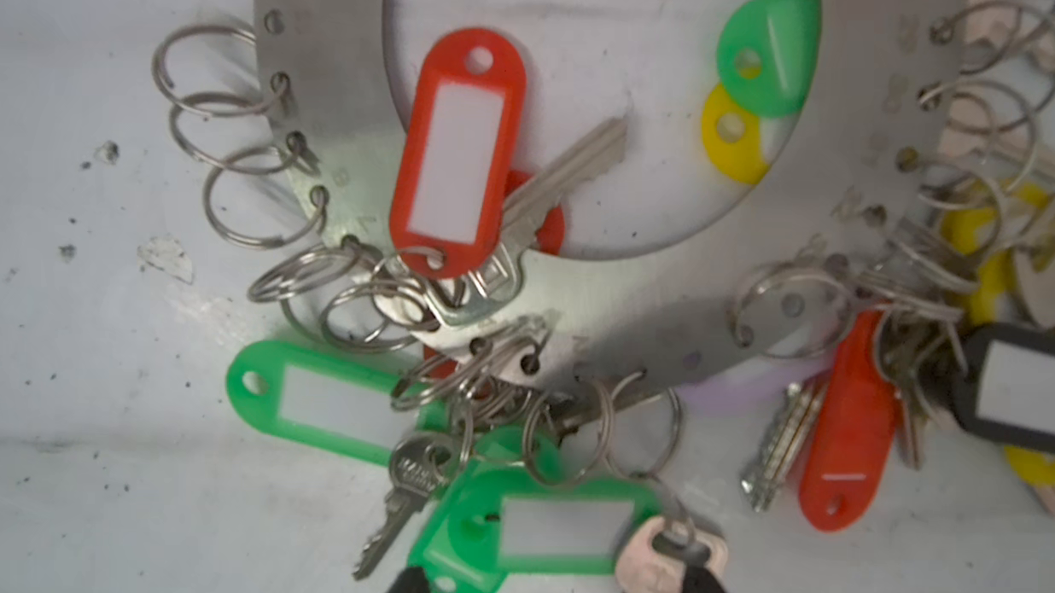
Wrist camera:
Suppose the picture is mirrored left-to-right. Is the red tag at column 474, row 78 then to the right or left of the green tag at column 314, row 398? Left.
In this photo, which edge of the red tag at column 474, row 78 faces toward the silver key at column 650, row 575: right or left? Right.
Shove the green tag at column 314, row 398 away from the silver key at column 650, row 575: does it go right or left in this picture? Left.
